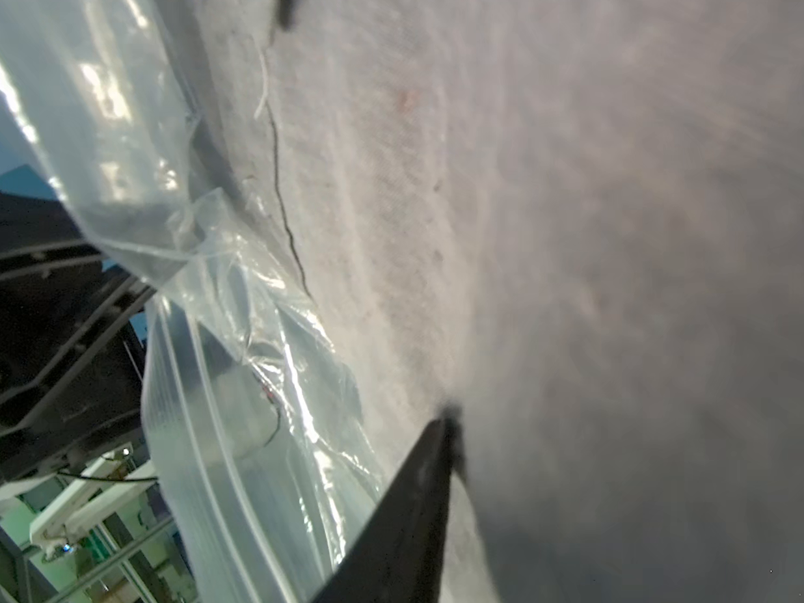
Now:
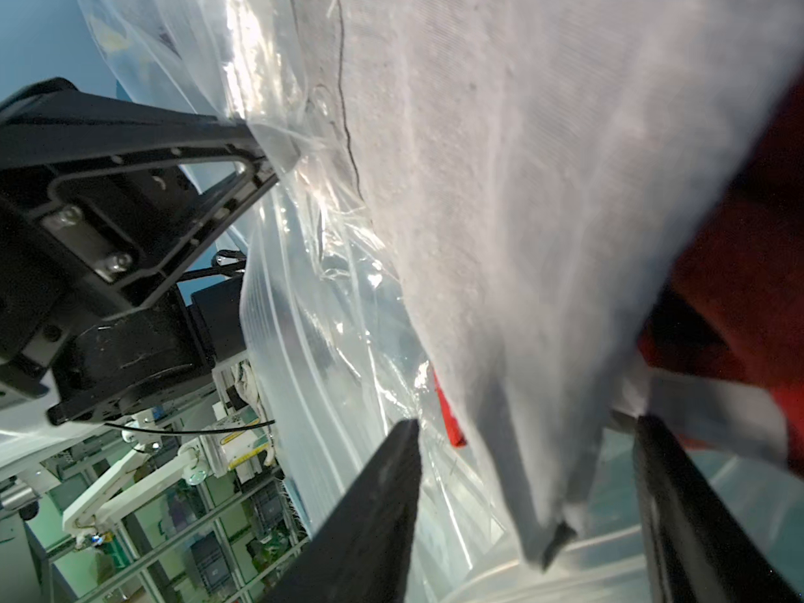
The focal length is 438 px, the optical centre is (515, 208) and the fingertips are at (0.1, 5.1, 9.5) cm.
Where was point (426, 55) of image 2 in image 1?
[377, 210]
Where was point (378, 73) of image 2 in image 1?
[320, 191]
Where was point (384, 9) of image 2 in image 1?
[321, 129]
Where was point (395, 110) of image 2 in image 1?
[342, 235]
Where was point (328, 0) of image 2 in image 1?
[254, 99]
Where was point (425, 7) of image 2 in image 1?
[373, 160]
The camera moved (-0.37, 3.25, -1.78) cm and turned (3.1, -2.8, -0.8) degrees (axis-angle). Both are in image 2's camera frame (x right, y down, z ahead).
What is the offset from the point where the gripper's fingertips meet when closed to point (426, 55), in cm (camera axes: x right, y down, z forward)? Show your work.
Match in image 1: (377, 210)
Lens distortion: small
With the camera's turn undone = (377, 210) rotated by (-3.1, 2.8, 0.8) degrees = (400, 232)
Shift in y = 232 − 55 = 177 px
Pixels from centre = 232 − 208 = 24 px
Depth = (focal length × move down − pixels from centre × move ahead) ÷ shift = (438 × 3.25 − 24 × (-1.78)) ÷ 177 = (1423.5 − (-42.72)) ÷ 177 = 1466.22 ÷ 177 = 8.3 cm
Right of the camera ≈ -1.7 cm
Down from the camera ≈ -2.7 cm
Offset = (right, down, depth) − fingertips = (-1.7, -2.7, 8.3) − (0.1, 5.1, 9.5) = (-1.8, -7.8, -1.2) cm
Between the fingers? no
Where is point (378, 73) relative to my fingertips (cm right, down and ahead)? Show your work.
Match in image 1: (320, 191)
Lens distortion: small
With the camera's turn undone = (320, 191) rotated by (-3.1, 2.8, 0.8) degrees = (345, 212)
Shift in y = 212 − 73 = 139 px
Pixels from centre = 212 − 208 = 4 px
Depth = (focal length × move down − pixels from centre × move ahead) ÷ shift = (438 × 3.25 − 4 × (-1.78)) ÷ 139 = (1423.5 − (-7.12)) ÷ 139 = 1430.62 ÷ 139 = 10.3 cm
Right of the camera ≈ -3.2 cm
Down from the camera ≈ -3.0 cm
Offset = (right, down, depth) − fingertips = (-3.2, -3.0, 10.3) − (0.1, 5.1, 9.5) = (-3.3, -8.1, 0.8) cm
Between the fingers? no
